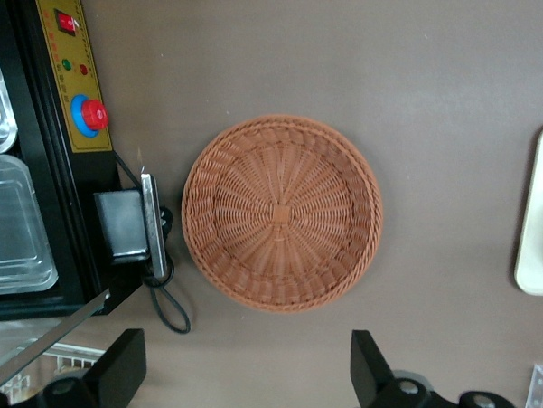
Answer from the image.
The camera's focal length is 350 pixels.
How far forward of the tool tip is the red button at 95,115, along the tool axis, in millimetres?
About 344 millimetres, forward only.

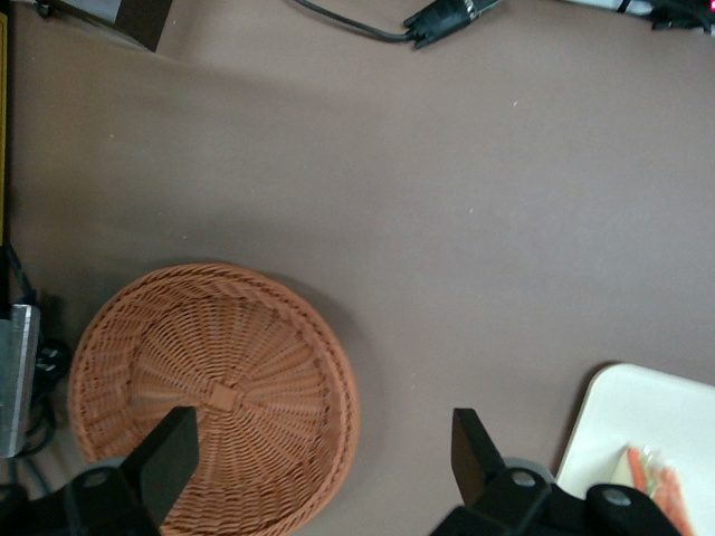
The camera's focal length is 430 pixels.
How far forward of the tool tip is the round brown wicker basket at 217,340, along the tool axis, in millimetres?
About 285 millimetres, forward only.

